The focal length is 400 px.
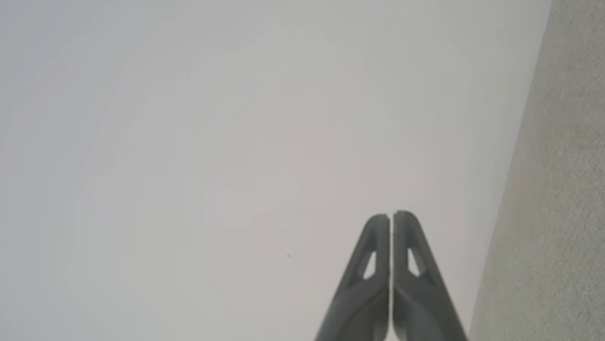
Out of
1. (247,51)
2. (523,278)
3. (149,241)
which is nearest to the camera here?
(523,278)

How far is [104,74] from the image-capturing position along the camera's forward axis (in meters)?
0.56

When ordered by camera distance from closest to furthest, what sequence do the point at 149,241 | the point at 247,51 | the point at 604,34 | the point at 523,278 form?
1. the point at 604,34
2. the point at 523,278
3. the point at 247,51
4. the point at 149,241

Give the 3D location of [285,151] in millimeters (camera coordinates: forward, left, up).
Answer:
(582, 23, 26)

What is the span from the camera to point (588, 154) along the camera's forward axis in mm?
229

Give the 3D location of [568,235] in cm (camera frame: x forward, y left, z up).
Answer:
(25.1, -18.5, -4.7)

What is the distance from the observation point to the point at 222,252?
68.0cm

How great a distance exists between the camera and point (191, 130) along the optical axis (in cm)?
58.5

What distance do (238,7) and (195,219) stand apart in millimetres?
323

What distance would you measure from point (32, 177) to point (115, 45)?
24.5 centimetres

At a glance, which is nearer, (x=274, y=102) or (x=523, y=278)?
(x=523, y=278)

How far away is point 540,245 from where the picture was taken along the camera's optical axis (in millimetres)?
302

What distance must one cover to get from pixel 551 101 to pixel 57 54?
57.3 centimetres

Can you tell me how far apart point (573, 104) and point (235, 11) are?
39.6 centimetres

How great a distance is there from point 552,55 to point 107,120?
550mm

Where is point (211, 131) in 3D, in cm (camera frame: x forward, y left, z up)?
(58.2, 12.2, 5.4)

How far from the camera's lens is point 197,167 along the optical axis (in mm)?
612

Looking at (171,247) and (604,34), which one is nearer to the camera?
(604,34)

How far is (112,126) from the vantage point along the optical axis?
593 mm

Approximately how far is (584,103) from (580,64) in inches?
1.20

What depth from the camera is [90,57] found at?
1.800 ft

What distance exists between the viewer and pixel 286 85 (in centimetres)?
53.5

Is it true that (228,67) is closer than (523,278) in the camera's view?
No
